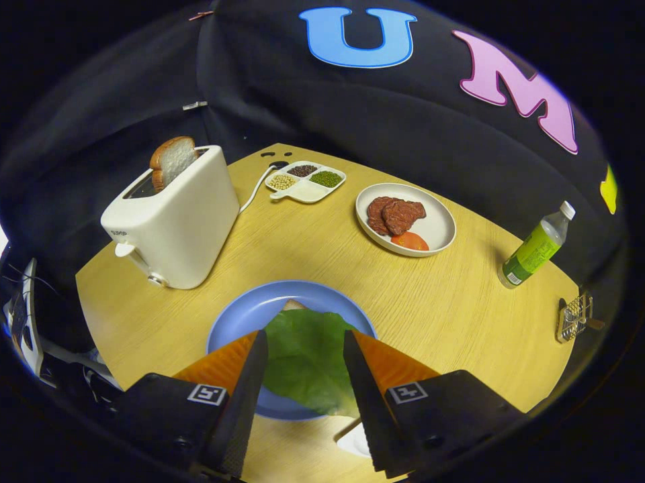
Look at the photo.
How far away from the viewer does the point at (x=203, y=143) sit in mm?
Around 778 millimeters

Depth reading at the blue plate at (x=248, y=314) in mm?
Around 256 millimeters

The toaster at (x=175, y=221) is less than 92 millimeters from camera, true?
Nope

Measure how far the blue plate at (x=248, y=314) and the toaster at (x=175, y=221) are from each other. Use mm.
Around 165 millimeters

Work out how far the point at (x=420, y=323) is from the camera's viewpoint. Use mm.
Around 267 millimeters

